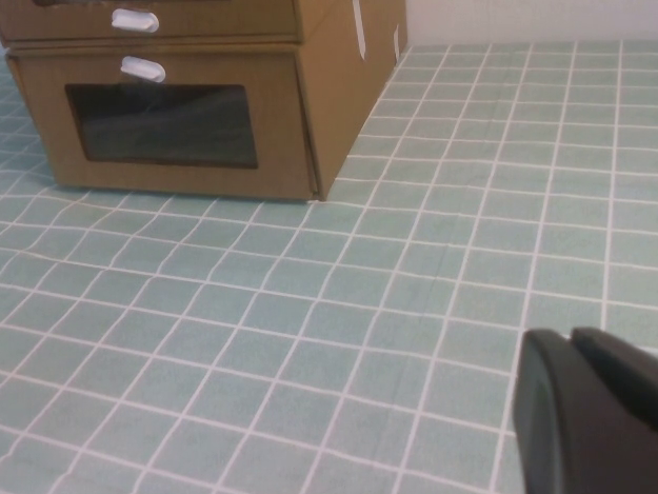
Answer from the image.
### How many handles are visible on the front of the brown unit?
Two handles.

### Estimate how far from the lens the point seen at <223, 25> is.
0.494 m.

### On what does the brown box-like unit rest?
The brown unit rests on a pale green surface patterned with a grid of white lines.

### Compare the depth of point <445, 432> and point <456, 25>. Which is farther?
Point <456, 25>.

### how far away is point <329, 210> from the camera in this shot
0.563 m.

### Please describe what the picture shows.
The picture shows a brown box-like unit with white handles and a dark rectangular panel, standing on a pale green surface with white grid lines, with part of a dark gripper at the lower right.

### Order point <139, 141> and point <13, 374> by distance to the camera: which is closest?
Point <13, 374>.

